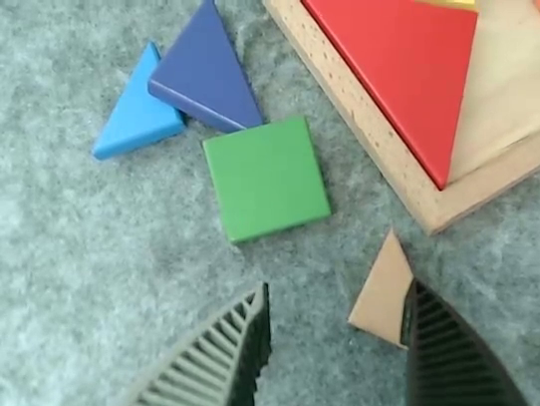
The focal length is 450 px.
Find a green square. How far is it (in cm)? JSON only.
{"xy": [266, 179], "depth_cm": 13.1}
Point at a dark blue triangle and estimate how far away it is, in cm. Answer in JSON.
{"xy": [206, 75], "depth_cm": 14.5}
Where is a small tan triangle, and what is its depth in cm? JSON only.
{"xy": [384, 293], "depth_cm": 13.0}
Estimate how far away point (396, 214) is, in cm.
14.6
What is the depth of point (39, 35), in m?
0.164
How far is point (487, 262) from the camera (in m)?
0.139
